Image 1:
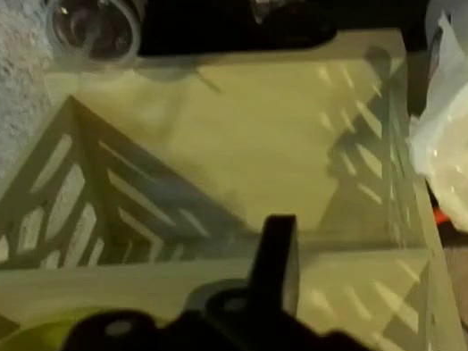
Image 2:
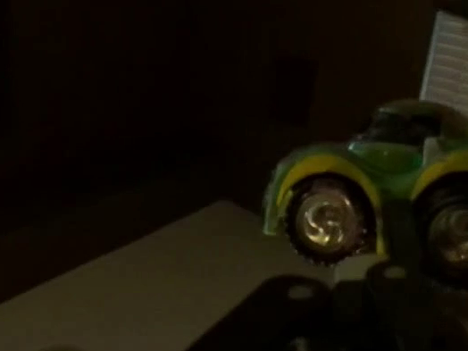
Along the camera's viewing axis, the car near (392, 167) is 7 inches out.
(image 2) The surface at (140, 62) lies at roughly 108 inches from the camera.
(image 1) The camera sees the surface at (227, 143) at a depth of 32 inches.
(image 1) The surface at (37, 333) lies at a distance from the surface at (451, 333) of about 13 inches.
